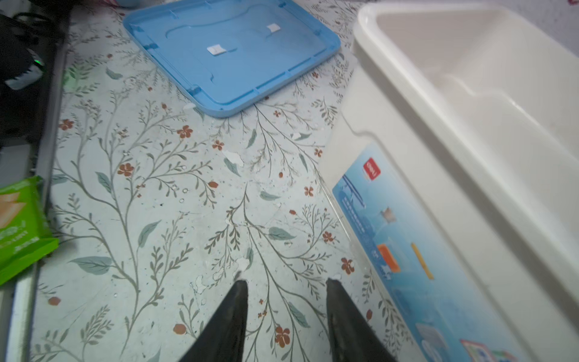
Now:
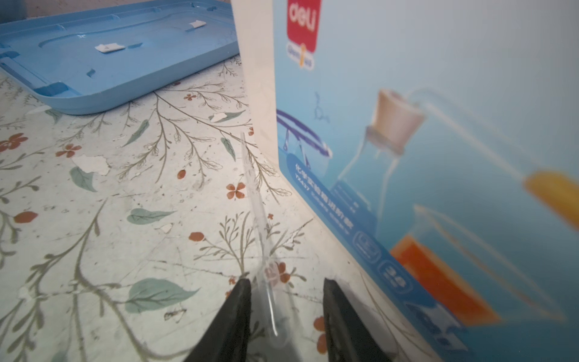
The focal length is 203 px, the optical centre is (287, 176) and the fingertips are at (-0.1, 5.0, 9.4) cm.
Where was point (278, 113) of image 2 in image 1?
[345, 176]
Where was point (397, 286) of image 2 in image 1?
[375, 257]
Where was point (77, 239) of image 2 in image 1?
[240, 201]
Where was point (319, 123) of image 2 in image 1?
[364, 195]
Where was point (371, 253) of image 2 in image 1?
[369, 243]
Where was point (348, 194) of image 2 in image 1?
[367, 222]
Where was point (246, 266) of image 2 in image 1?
[315, 231]
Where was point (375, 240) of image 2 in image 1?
[373, 237]
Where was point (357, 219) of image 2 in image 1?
[367, 231]
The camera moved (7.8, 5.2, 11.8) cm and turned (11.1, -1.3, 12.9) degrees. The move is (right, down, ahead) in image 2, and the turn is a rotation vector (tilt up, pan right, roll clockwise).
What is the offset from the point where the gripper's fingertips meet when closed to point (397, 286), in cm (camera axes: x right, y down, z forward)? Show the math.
Match in image 1: (375, 257)
Lens distortion: small, but non-square pixels can throw off triangulation
Depth: about 7.8 cm
Right of the camera: about 4.3 cm
Down from the camera: about 4.0 cm
From the fingertips = (right, down, depth) - fingertips = (4.3, 4.0, 7.8) - (-0.1, 5.0, 9.4) = (4.4, -1.0, -1.6) cm
Would closing now pinch that exact spot? maybe
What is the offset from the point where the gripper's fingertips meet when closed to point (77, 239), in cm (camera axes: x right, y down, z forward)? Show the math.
Match in image 1: (240, 201)
Lens distortion: small
With the camera's turn undone = (240, 201) rotated by (-11.1, 1.3, -12.9) degrees = (254, 252)
Parallax in x = 254 - 77 = 177 px
Pixels from centre = 254 - 287 = -33 px
Depth = (focal length * move right - pixels from centre * move ahead) / parallax = (203 * 7.8 - (-33) * 11.8) / 177 = (1583.4 - (-389.4)) / 177 = 1972.8 / 177 = 11.1 cm
Right of the camera: about -11.6 cm
Down from the camera: about 3.2 cm
From the fingertips = (right, down, depth) - fingertips = (-11.6, 3.2, 11.1) - (-0.1, 5.0, 9.4) = (-11.5, -1.8, 1.7) cm
Would closing now pinch that exact spot? no
